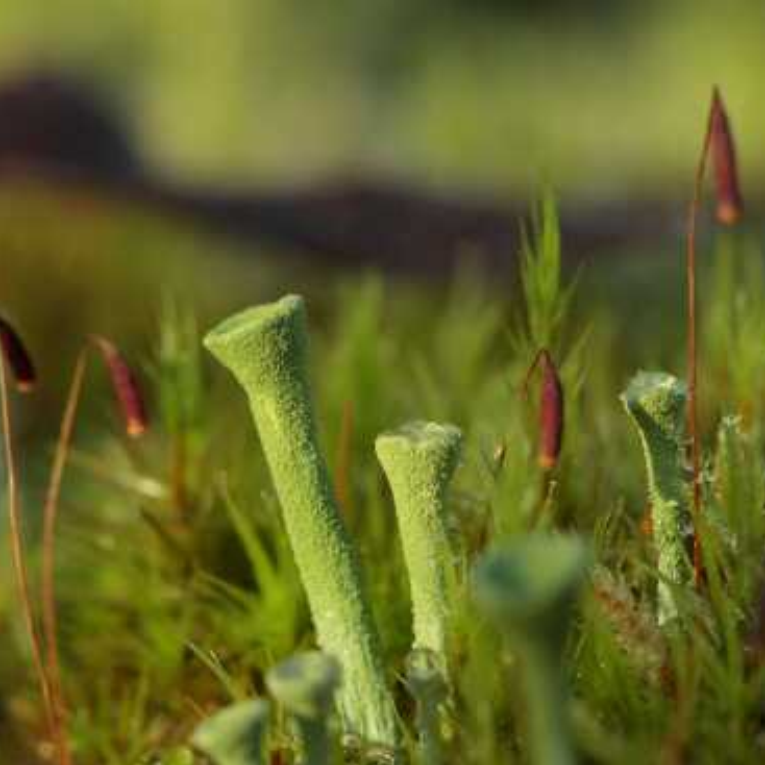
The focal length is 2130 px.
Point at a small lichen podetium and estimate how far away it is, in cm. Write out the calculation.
Location: (309, 501)
Opposite edges: (251, 309), (380, 743)
Size in pixels = √((380 − 251)² + (743 − 309)²) = 453 px
Actual size ≈ 1.6 cm
Distance from the camera = focal length × actual size ÷ size in pixels = 2130 × 1.6 ÷ 453 = 7.5 cm
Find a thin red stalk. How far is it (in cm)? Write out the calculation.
Location: (691, 344)
Opposite edges: (699, 582), (711, 107)
Size in pixels = √((711 − 699)² + (582 − 107)²) = 475 px
Actual size ≈ 1.7 cm
Distance from the camera = focal length × actual size ÷ size in pixels = 2130 × 1.7 ÷ 475 = 7.6 cm
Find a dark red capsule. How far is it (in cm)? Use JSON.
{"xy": [724, 165], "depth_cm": 7.8}
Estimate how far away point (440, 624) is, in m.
0.077
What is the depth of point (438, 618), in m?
0.077
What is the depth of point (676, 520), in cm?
7.8
